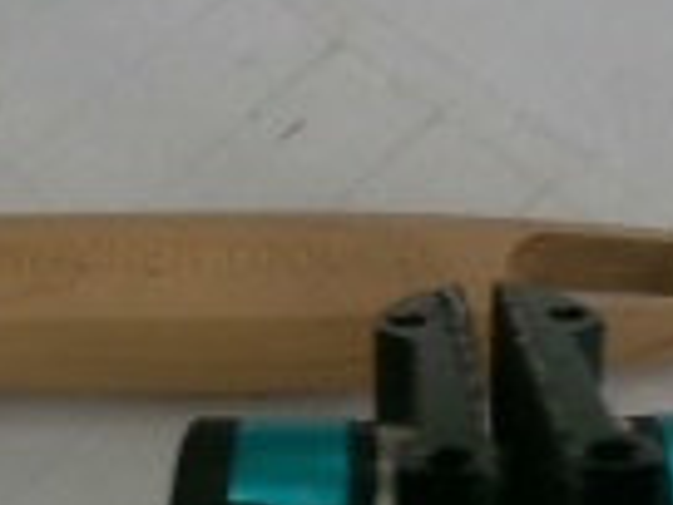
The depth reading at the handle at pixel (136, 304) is 0.12 m.
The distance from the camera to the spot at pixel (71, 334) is 0.12 m.
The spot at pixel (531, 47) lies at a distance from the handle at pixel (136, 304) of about 0.07 m.
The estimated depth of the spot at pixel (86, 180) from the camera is 0.15 m.
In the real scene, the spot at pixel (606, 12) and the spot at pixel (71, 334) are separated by 0.09 m, point to point.
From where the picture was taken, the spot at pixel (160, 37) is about 0.17 m away.
